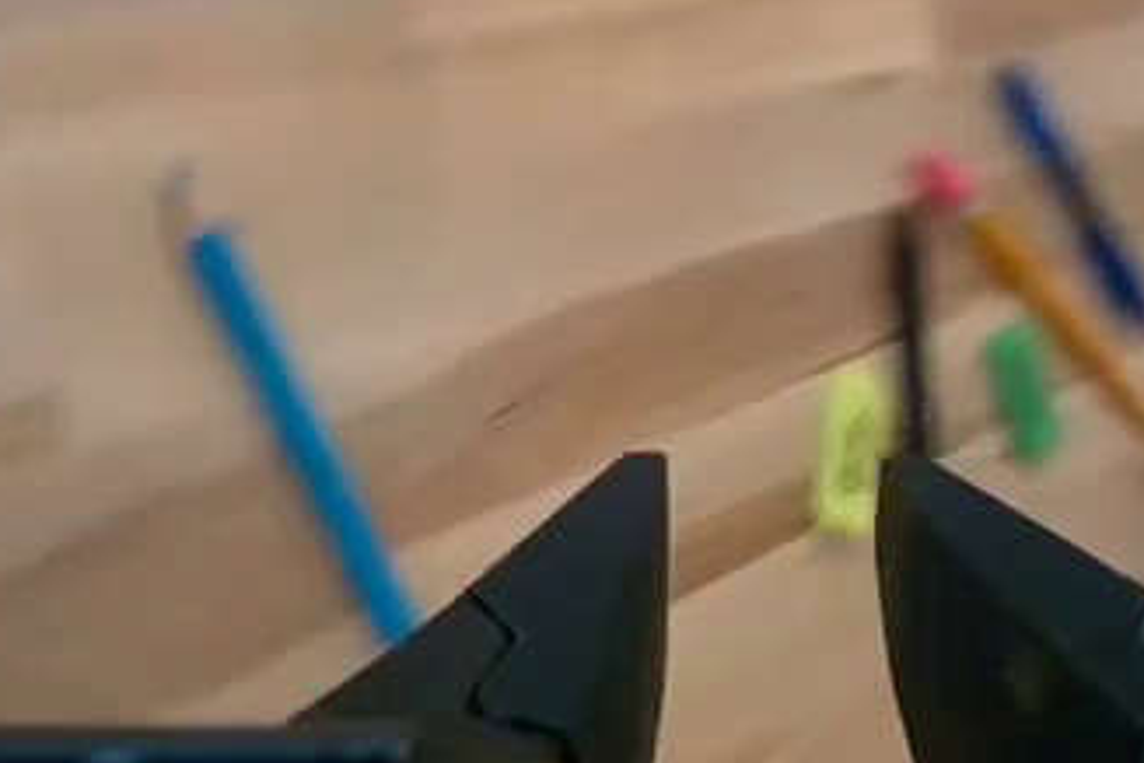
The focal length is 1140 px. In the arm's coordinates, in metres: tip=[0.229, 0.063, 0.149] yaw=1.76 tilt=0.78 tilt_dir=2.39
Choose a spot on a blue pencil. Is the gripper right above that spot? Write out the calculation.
Blue pencil: at (292, 432)
Spot straight below the gripper: (232, 454)
Offset right in the picture: about 0.011 m
Offset up in the picture: about 0.005 m
Picture right, in the arm's axes = (cos(yaw), sin(yaw)) = (cos(1.76), sin(1.76)) = (-0.188, 0.982)
Picture up, in the arm's axes = (-sin(yaw), cos(yaw)) = (-0.982, -0.188)
Move = offset right * picture right + offset up * picture up = 0.011 * (-0.188, 0.982) + 0.005 * (-0.982, -0.188) = (-0.007, 0.010) m
Target = tip + move = (0.229, 0.063) + (-0.007, 0.010) = (0.222, 0.073) m
Length of the move = sqrt((-0.007)^2 + 0.010^2) = 0.012 m
Lined up (within 0.02 m)? 0.012 < 0.02, so yes
